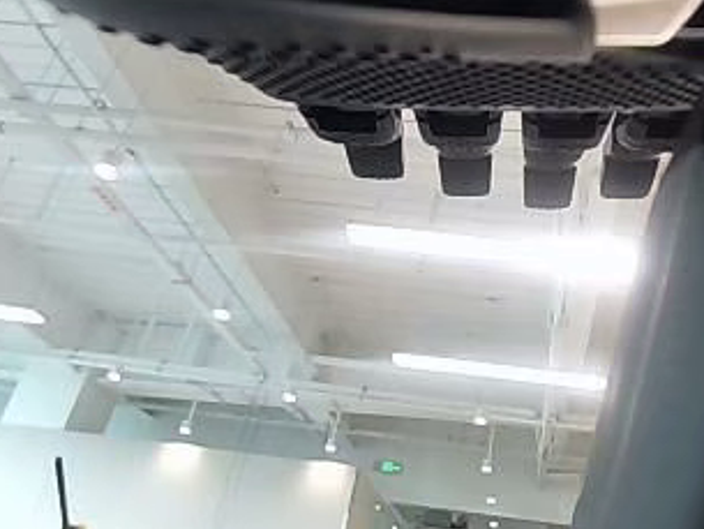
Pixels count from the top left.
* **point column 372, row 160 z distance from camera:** 0.137 metres
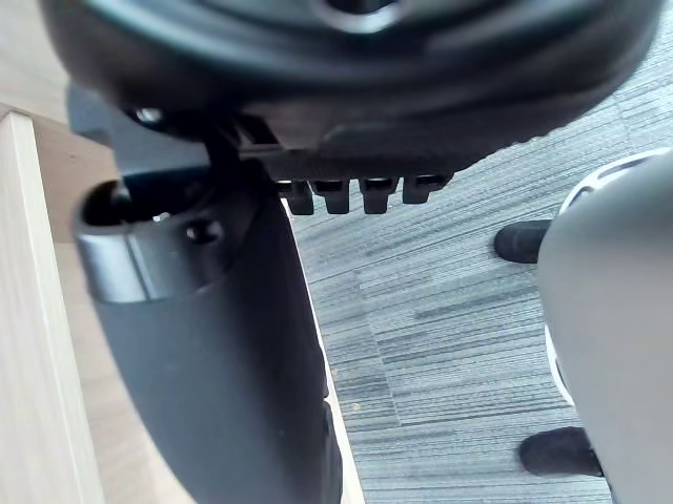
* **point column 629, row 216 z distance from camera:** 0.162 metres
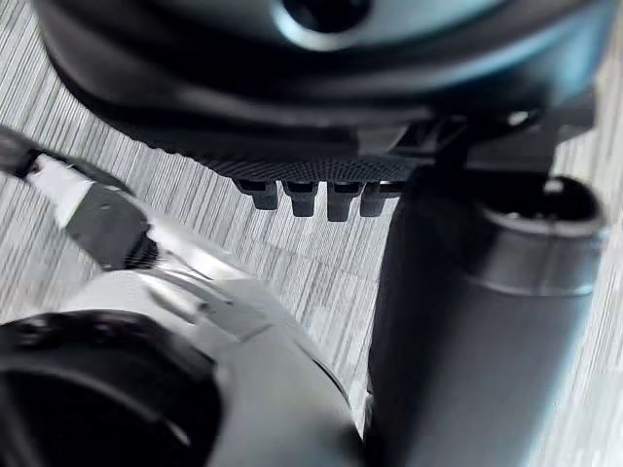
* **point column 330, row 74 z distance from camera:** 0.045 metres
